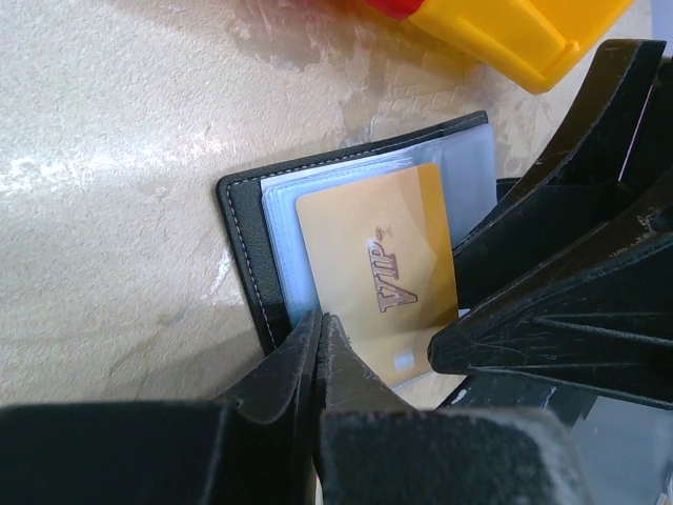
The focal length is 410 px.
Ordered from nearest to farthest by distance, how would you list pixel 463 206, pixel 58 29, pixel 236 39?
1. pixel 58 29
2. pixel 236 39
3. pixel 463 206

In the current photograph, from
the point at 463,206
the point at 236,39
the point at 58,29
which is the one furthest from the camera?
the point at 463,206

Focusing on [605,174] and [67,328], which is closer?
[67,328]

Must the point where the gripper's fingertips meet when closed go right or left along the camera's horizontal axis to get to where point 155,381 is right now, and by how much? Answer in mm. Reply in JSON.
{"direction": "left", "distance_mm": 47}

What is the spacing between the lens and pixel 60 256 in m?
0.10

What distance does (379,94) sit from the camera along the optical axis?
0.589ft

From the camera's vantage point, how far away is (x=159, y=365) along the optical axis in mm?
119

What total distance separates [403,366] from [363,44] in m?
0.14

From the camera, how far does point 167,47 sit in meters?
0.12

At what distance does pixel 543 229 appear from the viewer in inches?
6.11

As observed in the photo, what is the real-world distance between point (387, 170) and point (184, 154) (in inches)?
2.69

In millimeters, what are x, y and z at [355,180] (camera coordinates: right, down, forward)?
(4, -26, 143)

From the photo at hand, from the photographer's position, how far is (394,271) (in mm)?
151

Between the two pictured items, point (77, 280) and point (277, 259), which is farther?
point (277, 259)

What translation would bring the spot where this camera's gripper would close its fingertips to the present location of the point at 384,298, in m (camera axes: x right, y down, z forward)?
(0.023, -0.009, 0.004)

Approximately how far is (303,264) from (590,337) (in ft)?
0.32

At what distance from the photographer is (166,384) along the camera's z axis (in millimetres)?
121

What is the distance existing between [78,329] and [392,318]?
3.98 inches

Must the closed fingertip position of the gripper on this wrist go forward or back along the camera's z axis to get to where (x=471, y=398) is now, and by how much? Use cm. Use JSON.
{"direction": "forward", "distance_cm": 8.3}

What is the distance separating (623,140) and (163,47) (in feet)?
0.50

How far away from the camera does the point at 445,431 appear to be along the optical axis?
0.03 metres

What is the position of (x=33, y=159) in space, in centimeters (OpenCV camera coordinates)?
(-7.6, -2.4, 9.9)

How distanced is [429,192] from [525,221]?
3.9 centimetres

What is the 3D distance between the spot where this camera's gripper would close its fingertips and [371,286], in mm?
23

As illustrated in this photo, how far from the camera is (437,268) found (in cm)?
15.5

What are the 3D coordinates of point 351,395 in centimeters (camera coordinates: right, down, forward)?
(0.2, 2.7, 7.9)

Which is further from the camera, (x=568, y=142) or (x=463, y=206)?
(x=463, y=206)
